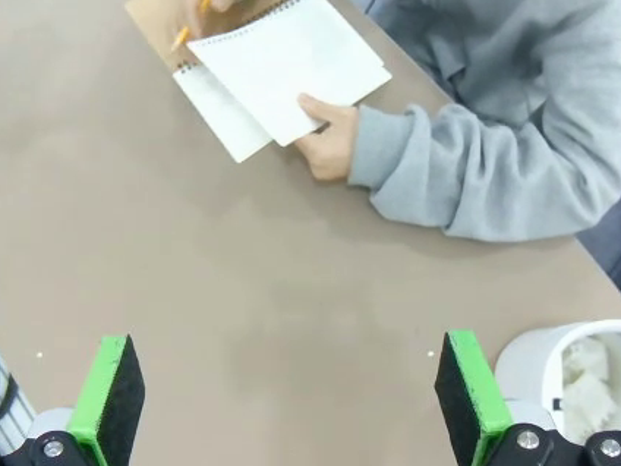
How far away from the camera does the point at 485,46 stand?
62.6 centimetres

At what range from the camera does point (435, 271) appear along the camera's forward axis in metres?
0.551

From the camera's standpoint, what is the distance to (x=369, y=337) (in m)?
0.538

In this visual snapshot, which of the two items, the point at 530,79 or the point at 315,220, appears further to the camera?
the point at 530,79

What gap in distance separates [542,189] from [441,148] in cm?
11.2

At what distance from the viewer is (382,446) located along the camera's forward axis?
51.5 centimetres

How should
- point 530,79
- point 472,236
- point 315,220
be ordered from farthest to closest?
point 530,79, point 315,220, point 472,236

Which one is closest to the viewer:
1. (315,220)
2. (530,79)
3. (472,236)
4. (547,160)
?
(547,160)

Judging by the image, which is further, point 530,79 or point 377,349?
point 530,79

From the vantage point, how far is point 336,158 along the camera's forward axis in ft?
1.697

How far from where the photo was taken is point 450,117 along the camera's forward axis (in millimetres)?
516

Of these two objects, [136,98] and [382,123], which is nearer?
[382,123]

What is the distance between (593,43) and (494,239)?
230 millimetres

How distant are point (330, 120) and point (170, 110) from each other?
0.195 meters

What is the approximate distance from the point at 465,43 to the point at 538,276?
1.109 feet

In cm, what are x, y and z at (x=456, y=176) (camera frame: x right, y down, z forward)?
(14.2, -5.5, 50.5)

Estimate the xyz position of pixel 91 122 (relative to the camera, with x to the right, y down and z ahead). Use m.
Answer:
(-0.264, -0.131, 0.594)

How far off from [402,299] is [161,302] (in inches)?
9.96

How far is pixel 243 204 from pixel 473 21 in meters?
0.365

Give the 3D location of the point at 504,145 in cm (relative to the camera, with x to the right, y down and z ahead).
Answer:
(19.4, -8.7, 50.6)

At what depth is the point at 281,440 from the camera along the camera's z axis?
0.518m

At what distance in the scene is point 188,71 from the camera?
1.982ft

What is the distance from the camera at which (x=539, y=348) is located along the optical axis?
1.459 feet
